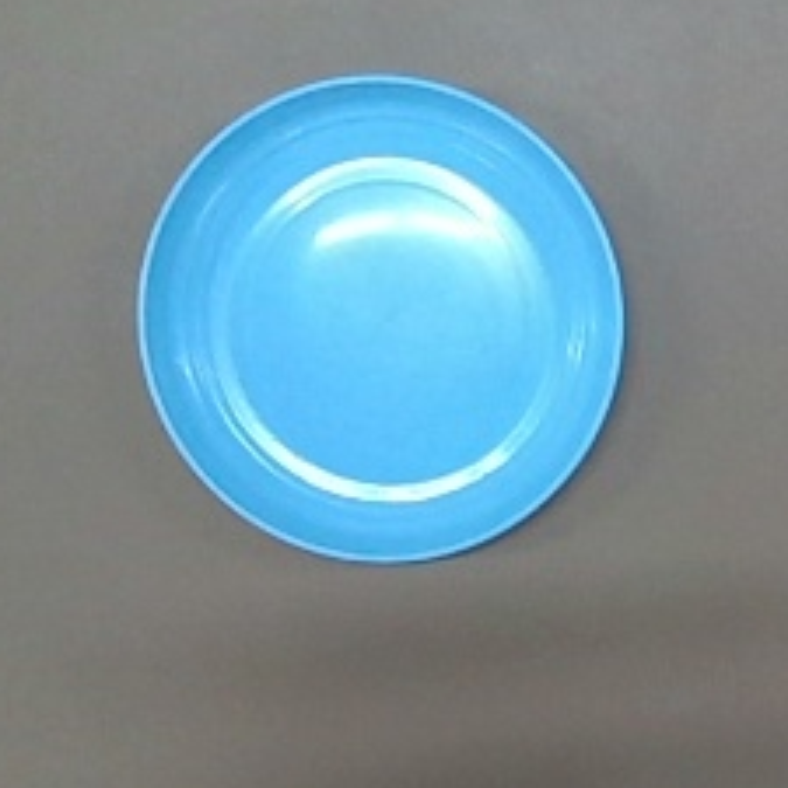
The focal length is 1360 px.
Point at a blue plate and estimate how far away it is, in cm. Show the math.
Position in the image: (376, 285)
Endpoints: (381, 78), (381, 562)
Size in pixels = 562 − 78 = 484 px
Actual size ≈ 19.7 cm
Distance from the camera = focal length × actual size / size in pixels = 1360 × 19.7 / 484 = 55.4 cm
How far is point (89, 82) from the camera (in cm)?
56.2
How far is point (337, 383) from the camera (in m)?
0.574
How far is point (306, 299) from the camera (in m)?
0.570
